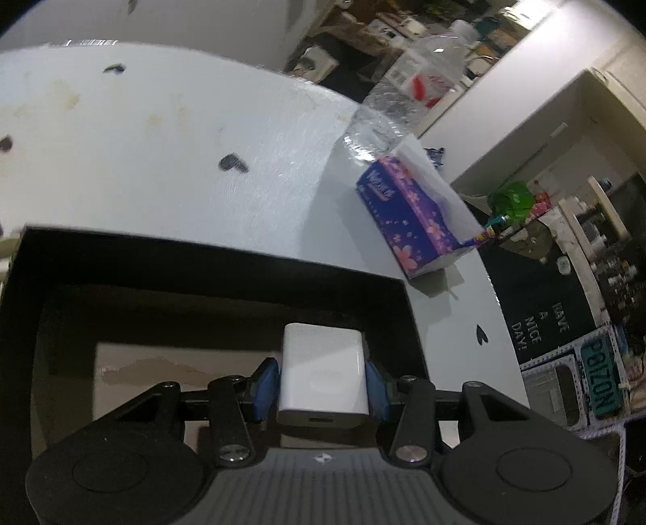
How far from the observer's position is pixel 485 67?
1.43 meters

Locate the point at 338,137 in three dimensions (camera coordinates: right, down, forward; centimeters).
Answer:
(2.1, -20.4, 35.3)

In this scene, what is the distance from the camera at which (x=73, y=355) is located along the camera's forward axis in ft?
0.39

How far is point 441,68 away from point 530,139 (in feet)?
4.75

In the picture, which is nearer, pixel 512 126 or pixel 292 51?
pixel 292 51

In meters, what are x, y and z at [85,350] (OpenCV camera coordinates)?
(-0.127, 0.030, 0.123)

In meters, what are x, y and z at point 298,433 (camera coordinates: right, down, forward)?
(-0.014, 0.082, 0.167)

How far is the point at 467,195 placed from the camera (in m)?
1.52

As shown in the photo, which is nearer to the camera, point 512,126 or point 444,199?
point 444,199

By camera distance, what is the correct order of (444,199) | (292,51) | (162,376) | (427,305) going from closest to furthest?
(162,376) < (444,199) < (427,305) < (292,51)

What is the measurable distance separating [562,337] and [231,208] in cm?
138.6

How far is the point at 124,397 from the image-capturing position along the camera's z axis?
0.411 feet

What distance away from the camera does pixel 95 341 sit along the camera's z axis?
12.9 centimetres

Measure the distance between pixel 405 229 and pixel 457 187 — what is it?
1.50 m

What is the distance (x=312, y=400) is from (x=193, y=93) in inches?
13.00

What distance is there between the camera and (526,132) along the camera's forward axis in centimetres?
111.1

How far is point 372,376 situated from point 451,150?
1.73m

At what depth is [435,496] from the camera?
0.151 ft

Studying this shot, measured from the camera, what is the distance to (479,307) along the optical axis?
0.35 meters

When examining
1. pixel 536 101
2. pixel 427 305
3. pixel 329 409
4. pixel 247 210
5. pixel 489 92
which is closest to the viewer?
pixel 329 409

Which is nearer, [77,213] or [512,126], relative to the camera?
[77,213]

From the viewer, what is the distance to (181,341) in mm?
156

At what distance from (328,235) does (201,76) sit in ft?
0.88
